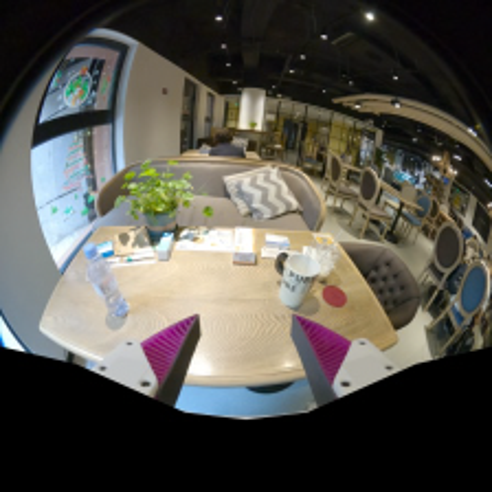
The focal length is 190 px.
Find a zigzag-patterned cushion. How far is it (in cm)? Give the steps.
Location: (262, 192)
Edge pixels: (233, 202), (287, 184)
Size in pixels = sqrt((287 - 233)^2 + (202 - 184)^2) = 57 px
Real size: about 45.9 cm
Depth = focal length * real size / size in pixels = 190 * 45.9 / 57 = 153.0 cm
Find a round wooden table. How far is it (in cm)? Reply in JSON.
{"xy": [220, 308], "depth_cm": 48.8}
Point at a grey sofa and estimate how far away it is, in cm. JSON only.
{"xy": [220, 194], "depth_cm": 164.8}
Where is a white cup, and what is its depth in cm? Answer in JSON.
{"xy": [299, 280], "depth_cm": 44.5}
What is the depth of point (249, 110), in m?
4.231
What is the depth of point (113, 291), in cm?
36.5
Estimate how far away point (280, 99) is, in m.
4.895
